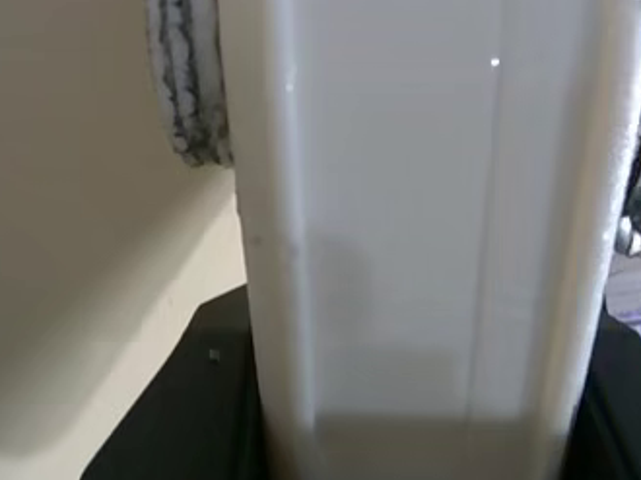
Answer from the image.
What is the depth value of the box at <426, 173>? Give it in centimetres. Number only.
5.8
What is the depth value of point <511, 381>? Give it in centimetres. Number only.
6.2
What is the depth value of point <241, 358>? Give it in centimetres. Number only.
7.3
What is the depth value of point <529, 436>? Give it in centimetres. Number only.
6.4
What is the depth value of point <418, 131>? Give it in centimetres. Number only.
5.8
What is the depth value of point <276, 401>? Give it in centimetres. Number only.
6.5
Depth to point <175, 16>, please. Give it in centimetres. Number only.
6.5
